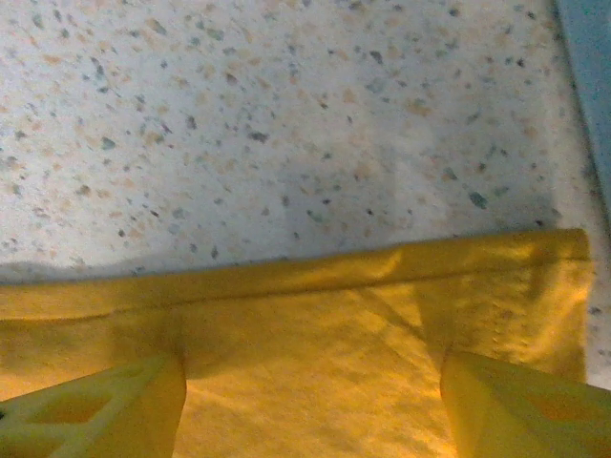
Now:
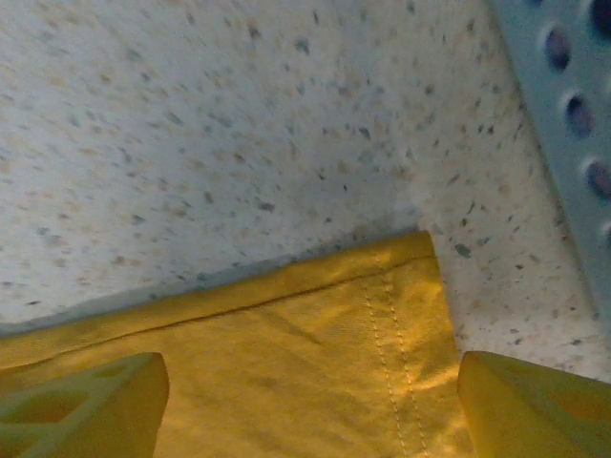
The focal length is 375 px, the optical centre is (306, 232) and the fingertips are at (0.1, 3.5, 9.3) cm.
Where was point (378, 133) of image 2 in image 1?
[392, 57]
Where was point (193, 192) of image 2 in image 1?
[173, 114]
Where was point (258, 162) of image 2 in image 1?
[251, 84]
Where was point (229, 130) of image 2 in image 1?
[220, 44]
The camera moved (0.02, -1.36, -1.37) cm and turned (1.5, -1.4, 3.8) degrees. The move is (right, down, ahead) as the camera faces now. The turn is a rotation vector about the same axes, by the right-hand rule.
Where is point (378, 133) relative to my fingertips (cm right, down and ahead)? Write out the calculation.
Match in image 1: (392, 57)
Lens distortion: small
Without the rotation = (392, 57) rotated by (-1.5, 1.4, -3.8) degrees = (389, 62)
Shift in y = 62 − 133 = -71 px
Pixels from centre = 62 − 232 = -170 px
Depth = (focal length × move down − pixels from centre × move ahead) ÷ shift = (375 × (-1.36) − (-170) × (-1.37)) ÷ (-71) = (-510 − 232.9) ÷ (-71) = -742.9 ÷ (-71) = 10.5 cm
Right of the camera = (x − centre x) × depth ÷ focal length = (378 − 306) × 10.5 ÷ 375 = 2.0 cm
Down from the camera = (y − centre y) × depth ÷ focal length = (133 − 232) × 10.5 ÷ 375 = -2.8 cm
From the fingertips = (right, down, depth) − fingertips = (2.0, -2.8, 10.5) − (0.1, 3.5, 9.3) = (1.9, -6.3, 1.2) cm
If I closed now, would that point be between the fingertips? no
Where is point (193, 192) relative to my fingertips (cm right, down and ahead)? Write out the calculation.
Match in image 1: (173, 114)
Lens distortion: small
Without the rotation = (173, 114) rotated by (-1.5, 1.4, -3.8) degrees = (177, 134)
Shift in y = 134 − 192 = -58 px
Pixels from centre = 134 − 232 = -98 px
Depth = (focal length × move down − pixels from centre × move ahead) ÷ shift = (375 × (-1.36) − (-98) × (-1.37)) ÷ (-58) = (-510 − 134.26) ÷ (-58) = -644.26 ÷ (-58) = 11.1 cm
Right of the camera = (x − centre x) × depth ÷ focal length = (193 − 306) × 11.1 ÷ 375 = -3.3 cm
Down from the camera = (y − centre y) × depth ÷ focal length = (192 − 232) × 11.1 ÷ 375 = -1.2 cm
From the fingertips = (right, down, depth) − fingertips = (-3.3, -1.2, 11.1) − (0.1, 3.5, 9.3) = (-3.4, -4.7, 1.8) cm
If I closed now, would that point be between the fingertips? no
